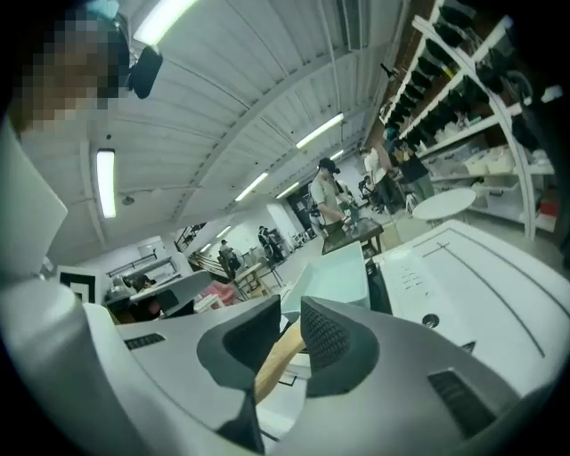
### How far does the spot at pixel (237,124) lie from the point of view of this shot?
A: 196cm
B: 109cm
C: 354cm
A

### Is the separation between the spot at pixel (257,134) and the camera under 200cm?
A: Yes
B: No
B

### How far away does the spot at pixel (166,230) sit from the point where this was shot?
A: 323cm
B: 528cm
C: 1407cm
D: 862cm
A

